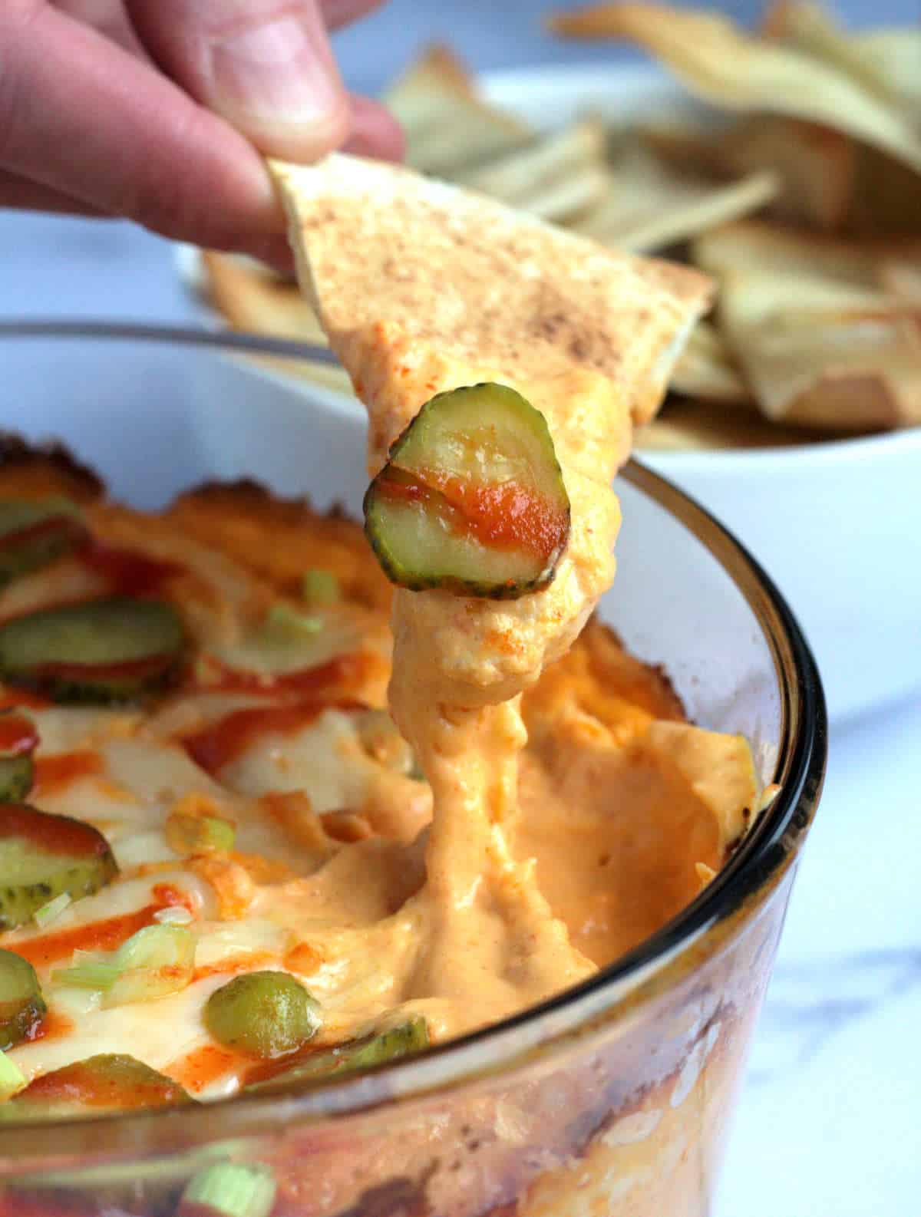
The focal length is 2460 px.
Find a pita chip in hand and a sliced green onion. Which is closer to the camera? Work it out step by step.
Pita chip in hand: pixel (483, 303), depth ≈ 31.1 cm
Sliced green onion: pixel (135, 967), depth ≈ 27.0 cm
Comparison: 27.0 < 31.1
Closer: sliced green onion
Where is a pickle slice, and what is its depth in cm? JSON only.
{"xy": [470, 496], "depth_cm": 25.6}
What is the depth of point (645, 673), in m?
0.332
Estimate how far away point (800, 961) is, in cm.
35.3
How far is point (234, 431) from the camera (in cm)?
40.2
